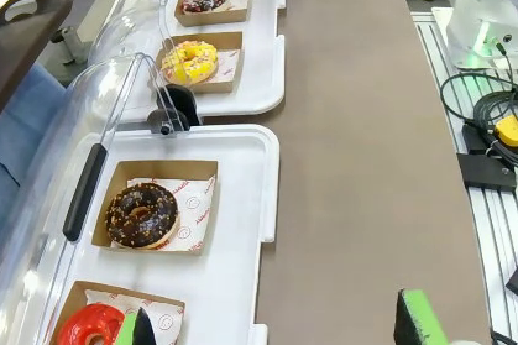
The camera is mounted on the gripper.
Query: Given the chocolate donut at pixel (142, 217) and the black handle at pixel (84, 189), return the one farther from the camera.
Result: The chocolate donut
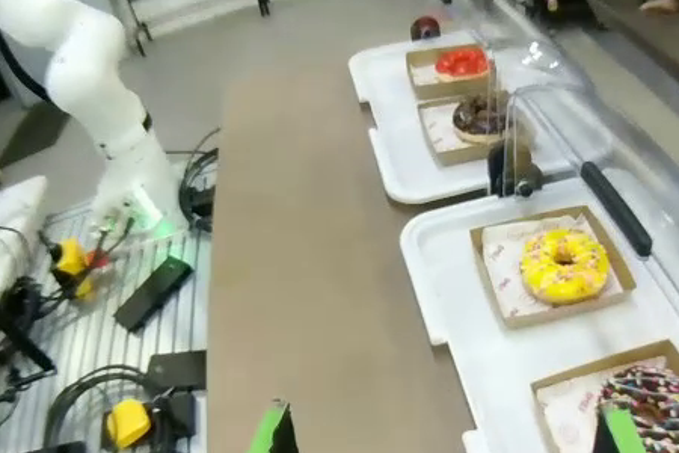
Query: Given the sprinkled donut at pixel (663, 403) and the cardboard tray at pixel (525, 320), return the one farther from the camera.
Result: The cardboard tray
